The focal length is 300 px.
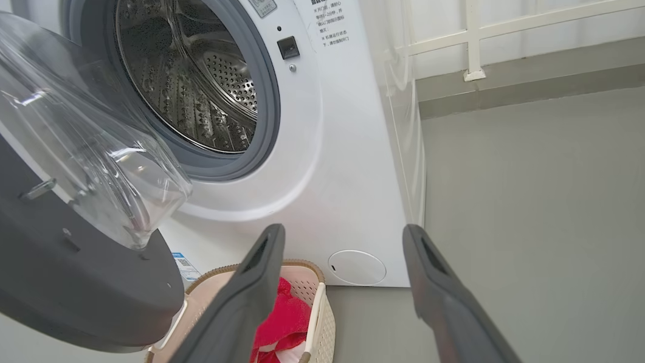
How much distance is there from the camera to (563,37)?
3.449 feet

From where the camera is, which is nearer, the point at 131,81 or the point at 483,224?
the point at 131,81

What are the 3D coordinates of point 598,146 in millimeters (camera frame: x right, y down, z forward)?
(696, -89, 715)

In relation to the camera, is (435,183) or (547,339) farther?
(435,183)

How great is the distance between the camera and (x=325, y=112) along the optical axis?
15.05 inches

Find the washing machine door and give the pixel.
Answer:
(37,264)

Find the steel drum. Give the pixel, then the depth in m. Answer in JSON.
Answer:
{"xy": [189, 75], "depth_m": 0.739}

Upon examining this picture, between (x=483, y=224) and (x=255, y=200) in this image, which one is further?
(x=483, y=224)

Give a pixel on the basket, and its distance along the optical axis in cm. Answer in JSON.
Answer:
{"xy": [313, 355], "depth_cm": 40.3}

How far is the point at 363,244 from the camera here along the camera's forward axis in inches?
20.00

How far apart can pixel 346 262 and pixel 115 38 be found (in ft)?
1.774

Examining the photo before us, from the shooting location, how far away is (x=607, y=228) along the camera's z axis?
0.531 metres

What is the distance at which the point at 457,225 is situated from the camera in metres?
0.664

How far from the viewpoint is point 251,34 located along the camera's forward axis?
1.188ft

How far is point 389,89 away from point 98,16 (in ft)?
1.429

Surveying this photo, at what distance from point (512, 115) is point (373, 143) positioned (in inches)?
32.18

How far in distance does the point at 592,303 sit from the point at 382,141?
0.424 m

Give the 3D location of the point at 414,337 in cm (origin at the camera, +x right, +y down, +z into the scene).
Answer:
(15.4, 26.2, 49.2)

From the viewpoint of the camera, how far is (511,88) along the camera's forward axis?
0.999 meters

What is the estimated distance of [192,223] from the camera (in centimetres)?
61.0
